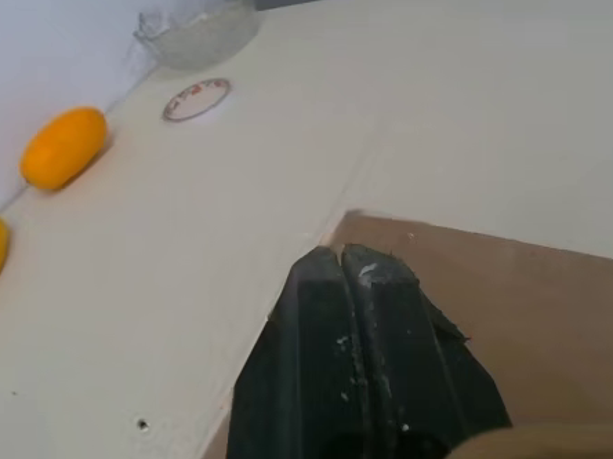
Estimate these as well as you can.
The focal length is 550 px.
pixel (126, 57) range from camera: 73 centimeters
pixel (97, 150) vs pixel (387, 317) nearer camera: Pixel (387, 317)
pixel (196, 76) depth from viewpoint: 69 centimeters
pixel (217, 83) range from camera: 64 centimeters
distance from pixel (387, 317) to pixel (210, 69): 67 centimeters
camera range to pixel (142, 94): 71 centimeters
